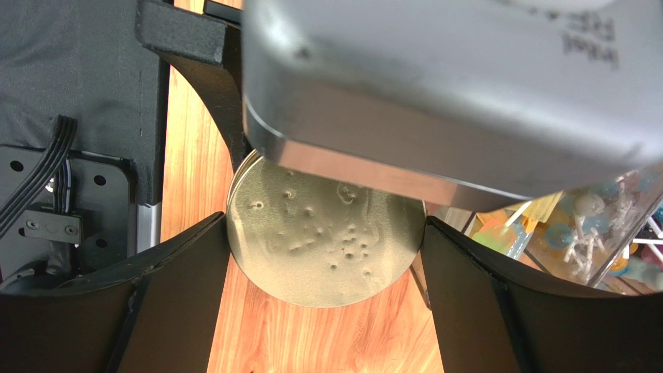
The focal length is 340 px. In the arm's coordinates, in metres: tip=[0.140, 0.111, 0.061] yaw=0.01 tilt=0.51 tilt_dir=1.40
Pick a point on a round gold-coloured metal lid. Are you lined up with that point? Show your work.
Round gold-coloured metal lid: at (325, 234)
Spot straight below the gripper: (325, 223)
Error right in the image ≈ -0.001 m
Error up in the image ≈ 0.000 m
Image right, in the arm's axes = (cos(yaw), sin(yaw)) = (cos(0.01), sin(0.01)) = (1.000, 0.010)
Image up, in the arm's axes = (-sin(yaw), cos(yaw)) = (-0.010, 1.000)
Move = error right × image right + error up × image up = -0.001 × (1.000, 0.010) + 0.000 × (-0.010, 1.000) = (-0.001, 0.000) m
Target = tip + move = (0.140, 0.111) + (-0.001, 0.000) = (0.139, 0.111) m
Length of the move = √((-0.001)² + 0.000²) = 0.001 m
Lined up (within 0.02 m)? 0.001 < 0.02, so yes
